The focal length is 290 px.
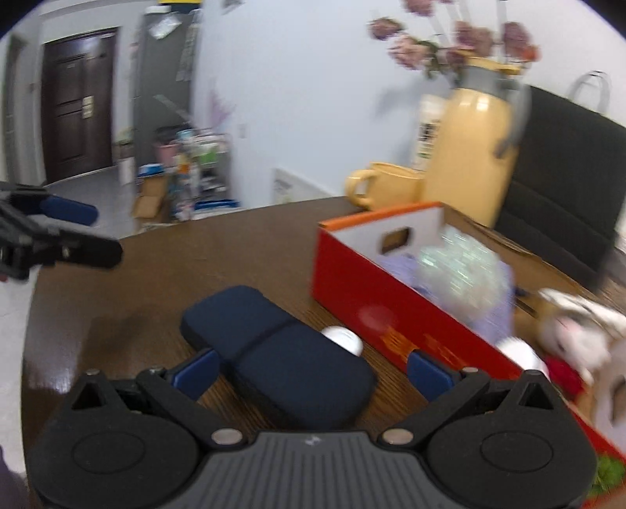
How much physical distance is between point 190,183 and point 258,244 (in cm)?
156.6

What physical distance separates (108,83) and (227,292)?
4.20 metres

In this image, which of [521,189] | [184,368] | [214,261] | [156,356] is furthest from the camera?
[521,189]

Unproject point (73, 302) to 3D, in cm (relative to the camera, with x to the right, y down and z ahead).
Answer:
(-23.9, 2.0, 21.6)

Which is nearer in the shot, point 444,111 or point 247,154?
point 444,111

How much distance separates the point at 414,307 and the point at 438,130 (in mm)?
363

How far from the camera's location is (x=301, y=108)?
1007mm

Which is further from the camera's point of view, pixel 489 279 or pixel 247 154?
pixel 247 154

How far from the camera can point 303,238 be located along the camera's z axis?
0.37 metres

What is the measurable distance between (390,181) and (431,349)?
339 millimetres

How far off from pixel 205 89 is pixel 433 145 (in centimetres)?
212.3

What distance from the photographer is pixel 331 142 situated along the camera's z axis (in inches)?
36.76

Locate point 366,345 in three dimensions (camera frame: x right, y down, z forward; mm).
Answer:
(43, 51, 230)

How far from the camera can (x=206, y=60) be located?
1.66m

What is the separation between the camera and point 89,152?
2.73 metres

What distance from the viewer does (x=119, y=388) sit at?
2.80 inches

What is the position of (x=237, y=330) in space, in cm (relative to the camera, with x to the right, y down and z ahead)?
(-5.1, 3.2, 18.8)

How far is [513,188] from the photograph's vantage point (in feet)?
1.40

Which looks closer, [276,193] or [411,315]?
[411,315]

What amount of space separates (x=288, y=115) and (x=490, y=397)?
4.121 ft

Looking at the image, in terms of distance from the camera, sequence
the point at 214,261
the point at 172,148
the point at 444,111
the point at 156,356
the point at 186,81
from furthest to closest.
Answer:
the point at 186,81 → the point at 172,148 → the point at 444,111 → the point at 214,261 → the point at 156,356

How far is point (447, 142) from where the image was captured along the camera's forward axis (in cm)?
37.5

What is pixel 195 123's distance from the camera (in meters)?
2.09
